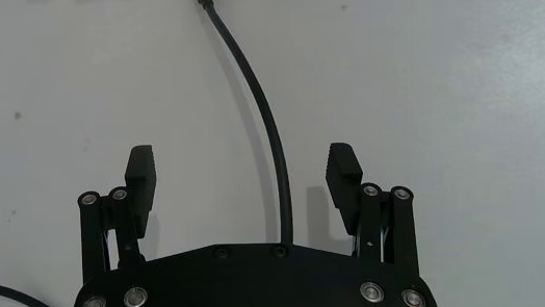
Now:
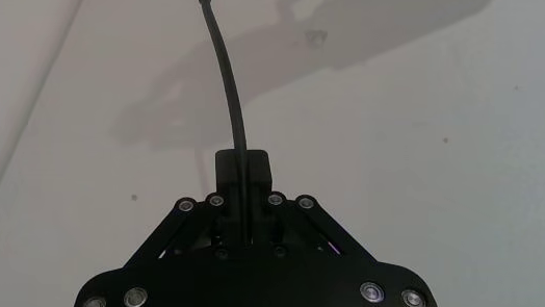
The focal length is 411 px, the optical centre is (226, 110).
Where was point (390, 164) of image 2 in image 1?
[285, 40]
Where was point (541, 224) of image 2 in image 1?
[432, 82]
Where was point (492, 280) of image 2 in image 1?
[384, 142]
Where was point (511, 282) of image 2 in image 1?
[402, 142]
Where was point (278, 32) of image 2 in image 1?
out of view
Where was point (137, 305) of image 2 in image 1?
on the gripper
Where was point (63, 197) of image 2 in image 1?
out of view
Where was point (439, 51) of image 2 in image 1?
out of view
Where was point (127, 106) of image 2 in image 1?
out of view
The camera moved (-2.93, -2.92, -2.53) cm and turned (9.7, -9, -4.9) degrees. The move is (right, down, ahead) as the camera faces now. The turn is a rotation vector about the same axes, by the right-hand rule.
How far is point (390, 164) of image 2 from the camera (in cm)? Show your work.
In image 1: (285, 40)
Lens distortion: small
Without the rotation = (285, 40) rotated by (-9.7, 9, 4.9) degrees = (355, 117)
Shift in y = 117 - 164 = -47 px
Pixels from centre = 117 - 110 = 7 px
Depth = (focal length * move down - pixels from centre * move ahead) / shift = (411 * (-2.92) - 7 * (-2.53)) / (-47) = (-1200.12 - (-17.71)) / (-47) = -1182.41 / (-47) = 25.2 cm
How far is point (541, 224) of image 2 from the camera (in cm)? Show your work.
In image 1: (432, 82)
Lens distortion: small
Without the rotation = (432, 82) rotated by (-9.7, 9, 4.9) degrees = (521, 175)
Shift in y = 175 - 224 = -49 px
Pixels from centre = 175 - 110 = 65 px
Depth = (focal length * move down - pixels from centre * move ahead) / shift = (411 * (-2.92) - 65 * (-2.53)) / (-49) = (-1200.12 - (-164.45)) / (-49) = -1035.67 / (-49) = 21.1 cm
